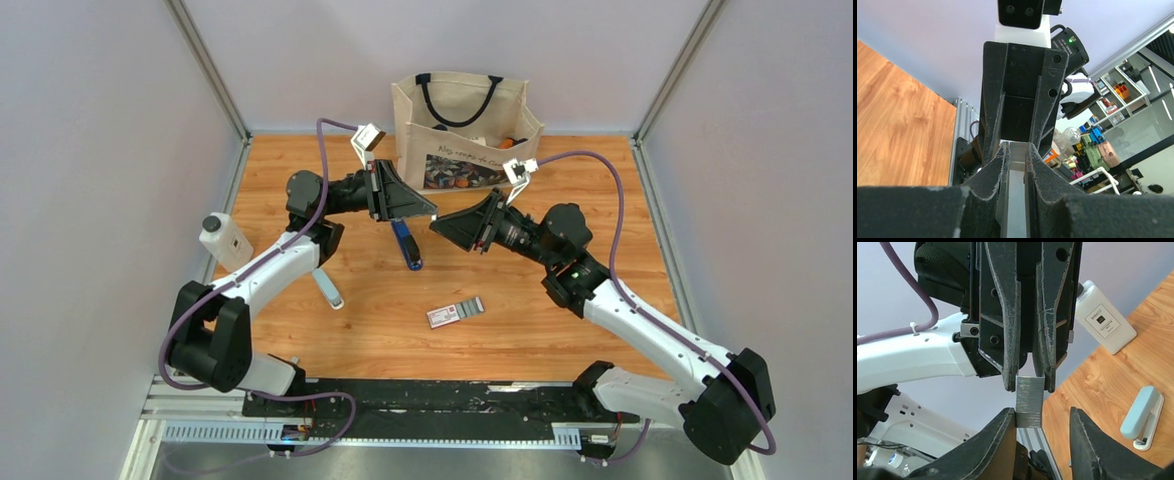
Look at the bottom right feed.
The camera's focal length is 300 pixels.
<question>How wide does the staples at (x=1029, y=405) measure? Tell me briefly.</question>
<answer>The physical width of the staples at (x=1029, y=405) comes out to 1.2 cm.</answer>
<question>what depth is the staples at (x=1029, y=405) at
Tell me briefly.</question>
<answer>In camera coordinates, the staples at (x=1029, y=405) has a depth of 13.5 cm.</answer>
